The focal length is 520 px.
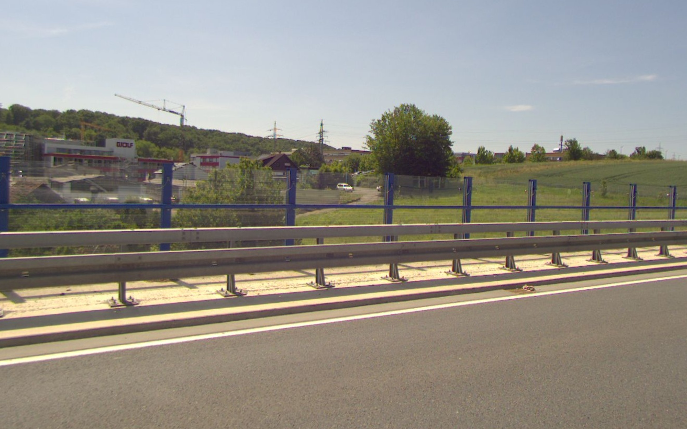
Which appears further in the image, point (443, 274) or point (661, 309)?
point (443, 274)

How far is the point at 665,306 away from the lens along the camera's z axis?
6.97 m

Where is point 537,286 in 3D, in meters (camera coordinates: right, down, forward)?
(2.95, 1.05, 8.06)

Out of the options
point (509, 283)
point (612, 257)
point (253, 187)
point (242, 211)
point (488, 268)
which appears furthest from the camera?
point (253, 187)

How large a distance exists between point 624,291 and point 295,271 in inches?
196

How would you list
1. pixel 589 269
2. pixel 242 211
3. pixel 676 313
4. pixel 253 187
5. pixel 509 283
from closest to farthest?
pixel 676 313, pixel 509 283, pixel 589 269, pixel 242 211, pixel 253 187

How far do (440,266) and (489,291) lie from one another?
1.37m

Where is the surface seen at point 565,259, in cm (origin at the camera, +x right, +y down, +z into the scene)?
(426, 83, 1019)

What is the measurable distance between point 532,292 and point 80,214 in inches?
1041

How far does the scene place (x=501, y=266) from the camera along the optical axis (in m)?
9.15

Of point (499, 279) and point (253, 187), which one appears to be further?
point (253, 187)

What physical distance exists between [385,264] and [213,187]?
33.4 meters

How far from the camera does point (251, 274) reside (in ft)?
23.7

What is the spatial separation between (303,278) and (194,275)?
1.51 m

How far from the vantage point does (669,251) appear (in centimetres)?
1219

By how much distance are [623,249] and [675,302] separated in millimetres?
4870

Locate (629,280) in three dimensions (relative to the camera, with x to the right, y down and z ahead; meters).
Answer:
(4.80, 1.07, 8.97)

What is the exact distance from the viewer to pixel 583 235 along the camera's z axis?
10.3 meters

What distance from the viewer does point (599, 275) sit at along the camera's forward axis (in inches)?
364

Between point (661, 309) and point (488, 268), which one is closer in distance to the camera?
point (661, 309)

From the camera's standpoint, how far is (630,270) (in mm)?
10016

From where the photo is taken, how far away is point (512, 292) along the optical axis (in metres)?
7.52

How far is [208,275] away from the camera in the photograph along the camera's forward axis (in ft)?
23.1
